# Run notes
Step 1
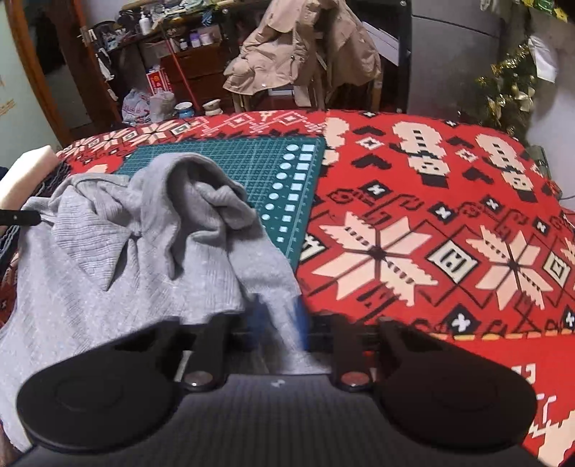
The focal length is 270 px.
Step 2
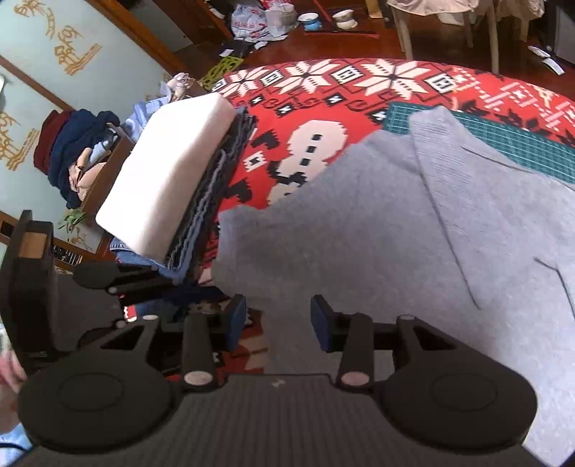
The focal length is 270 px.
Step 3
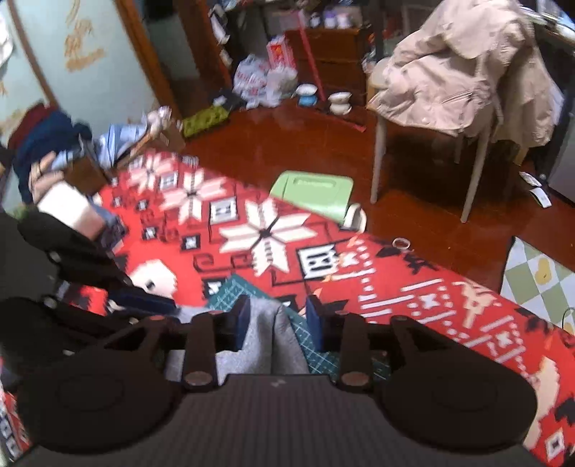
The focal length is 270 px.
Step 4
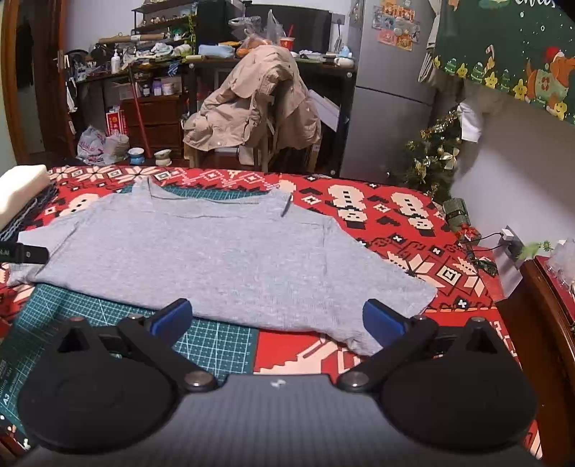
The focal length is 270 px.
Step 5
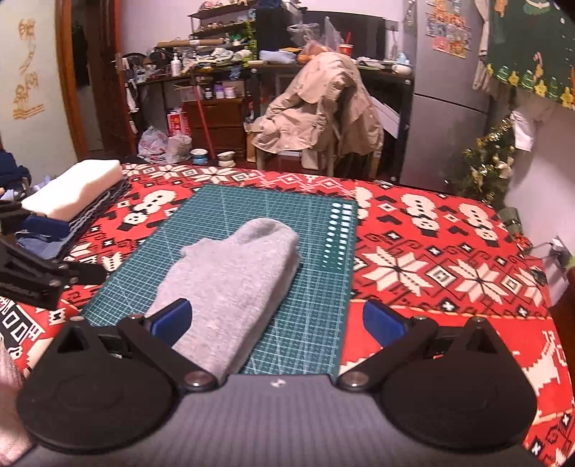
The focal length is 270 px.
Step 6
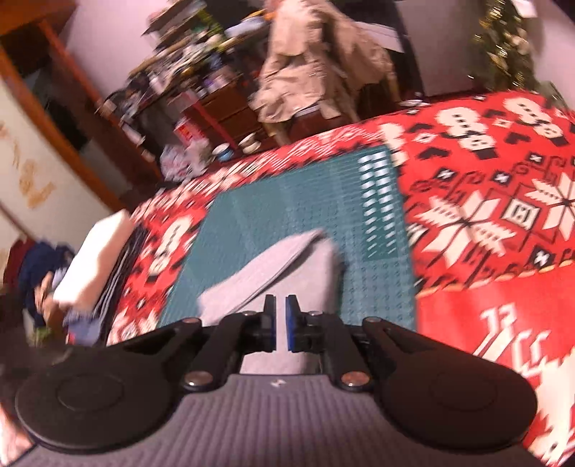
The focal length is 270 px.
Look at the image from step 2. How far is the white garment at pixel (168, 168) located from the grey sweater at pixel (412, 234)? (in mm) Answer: 247
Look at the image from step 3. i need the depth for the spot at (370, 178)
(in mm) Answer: 1019
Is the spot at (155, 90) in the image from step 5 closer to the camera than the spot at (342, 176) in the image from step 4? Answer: No.
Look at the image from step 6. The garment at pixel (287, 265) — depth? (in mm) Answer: 217
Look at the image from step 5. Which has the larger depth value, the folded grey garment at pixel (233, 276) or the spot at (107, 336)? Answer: folded grey garment at pixel (233, 276)
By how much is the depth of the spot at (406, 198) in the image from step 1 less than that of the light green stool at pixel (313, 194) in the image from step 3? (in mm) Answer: 308
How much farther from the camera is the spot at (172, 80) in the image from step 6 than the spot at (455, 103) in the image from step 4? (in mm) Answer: 592
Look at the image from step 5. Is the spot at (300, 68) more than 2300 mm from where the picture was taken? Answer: No.
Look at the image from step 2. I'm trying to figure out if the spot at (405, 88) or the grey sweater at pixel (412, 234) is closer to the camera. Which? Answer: grey sweater at pixel (412, 234)
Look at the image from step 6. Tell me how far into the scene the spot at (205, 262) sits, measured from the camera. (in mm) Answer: 350
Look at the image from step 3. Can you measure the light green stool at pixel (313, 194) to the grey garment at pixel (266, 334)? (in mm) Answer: 397
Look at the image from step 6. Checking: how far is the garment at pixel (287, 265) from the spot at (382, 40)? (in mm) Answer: 1525
